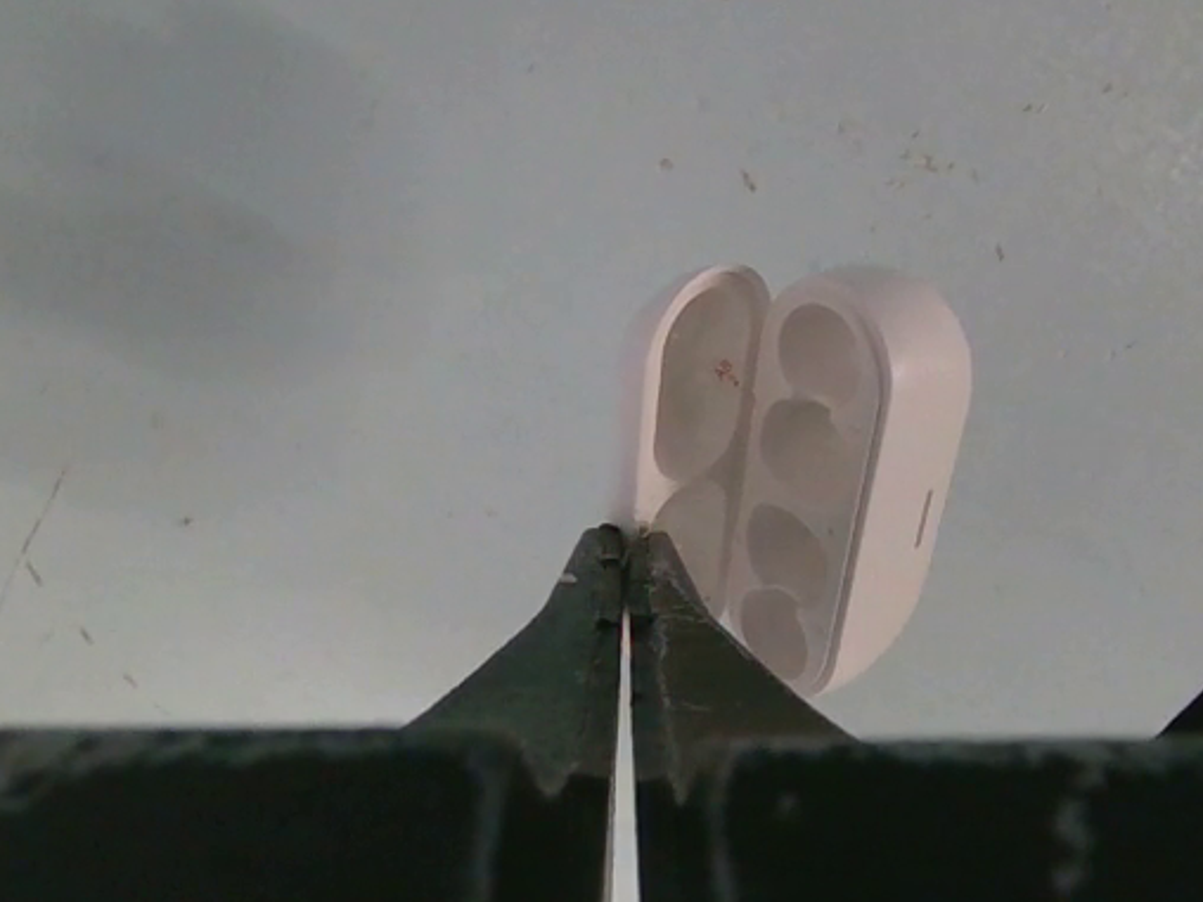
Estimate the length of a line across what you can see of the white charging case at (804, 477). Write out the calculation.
True size ≈ 4.4 cm
Edges: (628, 468), (947, 486)
Size in pixels = √((947 - 628)² + (486 - 468)²) = 320 px
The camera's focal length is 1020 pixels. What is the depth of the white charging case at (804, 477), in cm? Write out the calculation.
Depth = focal length × true size / size in pixels = 1020 × 4.4 / 320 = 14.0 cm
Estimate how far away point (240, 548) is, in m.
0.229
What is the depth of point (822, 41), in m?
0.200
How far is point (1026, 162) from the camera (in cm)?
22.0
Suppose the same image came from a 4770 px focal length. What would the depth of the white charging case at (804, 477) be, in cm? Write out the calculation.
Depth = focal length × true size / size in pixels = 4770 × 4.4 / 320 = 65.6 cm
